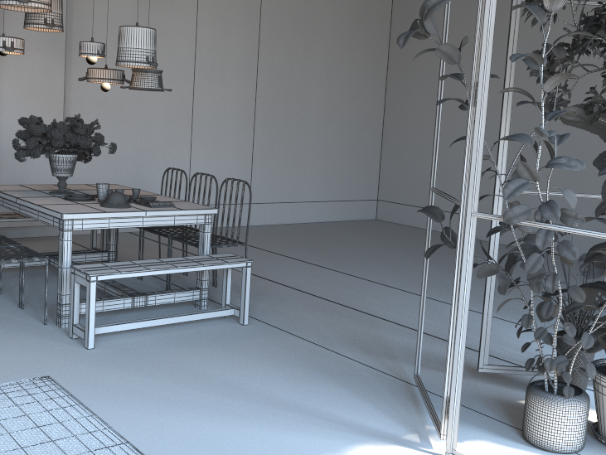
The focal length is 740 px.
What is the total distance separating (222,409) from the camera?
12.5 ft

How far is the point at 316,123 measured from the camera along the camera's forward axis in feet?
35.2

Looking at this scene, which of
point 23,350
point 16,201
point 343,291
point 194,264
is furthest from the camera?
point 343,291

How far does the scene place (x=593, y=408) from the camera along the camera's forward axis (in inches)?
166

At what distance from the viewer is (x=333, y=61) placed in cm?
1077

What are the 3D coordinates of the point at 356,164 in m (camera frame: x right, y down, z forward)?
(0.83, -0.98, 11.40)

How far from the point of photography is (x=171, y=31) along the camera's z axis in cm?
899

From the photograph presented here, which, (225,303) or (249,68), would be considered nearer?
(225,303)

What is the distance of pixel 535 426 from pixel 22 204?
3813mm

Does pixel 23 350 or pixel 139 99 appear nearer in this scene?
pixel 23 350

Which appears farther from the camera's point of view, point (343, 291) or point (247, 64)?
point (247, 64)

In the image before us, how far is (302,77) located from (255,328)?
590 cm

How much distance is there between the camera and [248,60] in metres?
9.80

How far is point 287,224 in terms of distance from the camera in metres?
10.6

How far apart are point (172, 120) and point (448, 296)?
4330 millimetres

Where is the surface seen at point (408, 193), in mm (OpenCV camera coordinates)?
(1610, -523, 11304)

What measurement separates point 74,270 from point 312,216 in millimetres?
6486

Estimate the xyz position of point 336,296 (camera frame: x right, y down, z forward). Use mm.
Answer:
(287, 597, 6435)

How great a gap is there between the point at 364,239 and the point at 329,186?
1.68 metres

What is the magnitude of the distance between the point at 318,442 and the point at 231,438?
1.34 feet

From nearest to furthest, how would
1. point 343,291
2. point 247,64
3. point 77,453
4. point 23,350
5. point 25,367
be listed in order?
point 77,453 → point 25,367 → point 23,350 → point 343,291 → point 247,64

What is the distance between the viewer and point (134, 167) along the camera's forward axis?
353 inches

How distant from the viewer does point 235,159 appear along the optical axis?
9.92 m
